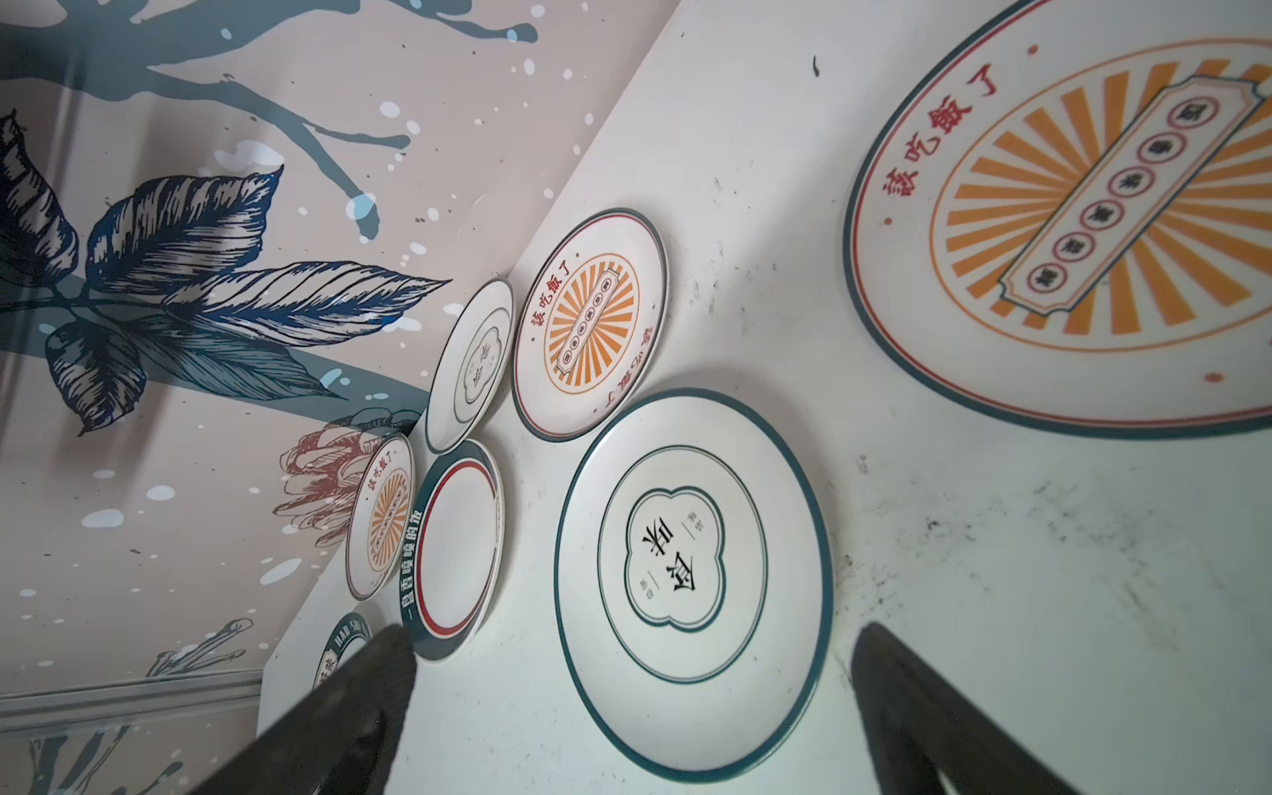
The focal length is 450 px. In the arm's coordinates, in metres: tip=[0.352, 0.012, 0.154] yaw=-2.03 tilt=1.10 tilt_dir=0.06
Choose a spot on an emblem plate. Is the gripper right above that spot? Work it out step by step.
Emblem plate: pixel (688, 585)
Spot straight below the gripper: (864, 624)
Error right in the picture ≈ -0.087 m
Error up in the picture ≈ 0.016 m
Picture right, in the arm's axes = (cos(yaw), sin(yaw)) = (cos(-2.03), sin(-2.03)) = (-0.443, -0.896)
Picture up, in the arm's axes = (-sin(yaw), cos(yaw)) = (0.896, -0.443)
Move = error right · picture right + error up · picture up = -0.087 · (-0.443, -0.896) + 0.016 · (0.896, -0.443) = (0.053, 0.071) m
Target = tip + move = (0.352, 0.012) + (0.053, 0.071) = (0.405, 0.083) m
Length of the move = √(0.053² + 0.071²) = 0.089 m
Lined up (within 0.02 m)? 0.089 ≥ 0.02, so no
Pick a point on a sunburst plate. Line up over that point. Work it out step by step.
Sunburst plate: pixel (1102, 220)
Spot straight below the gripper: (864, 624)
Error right in the picture ≈ 0.113 m
Error up in the picture ≈ 0.126 m
Picture right, in the arm's axes = (cos(yaw), sin(yaw)) = (cos(-2.03), sin(-2.03)) = (-0.443, -0.896)
Picture up, in the arm's axes = (-sin(yaw), cos(yaw)) = (0.896, -0.443)
Move = error right · picture right + error up · picture up = 0.113 · (-0.443, -0.896) + 0.126 · (0.896, -0.443) = (0.063, -0.157) m
Target = tip + move = (0.352, 0.012) + (0.063, -0.157) = (0.415, -0.145) m
Length of the move = √(0.063² + (-0.157)²) = 0.169 m
Lined up to begin with (within 0.02 m)? 0.169 ≥ 0.02, so no
